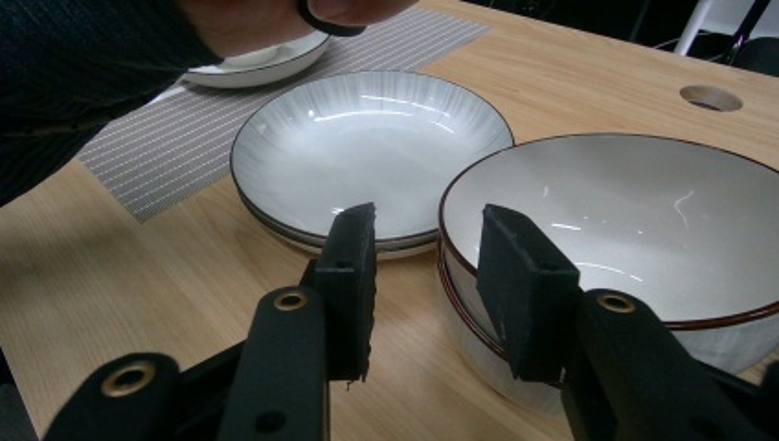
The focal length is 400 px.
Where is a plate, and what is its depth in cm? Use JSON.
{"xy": [219, 76], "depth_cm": 35.2}
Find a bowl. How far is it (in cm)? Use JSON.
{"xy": [368, 136], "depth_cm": 30.7}
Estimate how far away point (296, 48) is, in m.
0.431
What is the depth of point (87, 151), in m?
0.324
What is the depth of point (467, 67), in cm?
42.1
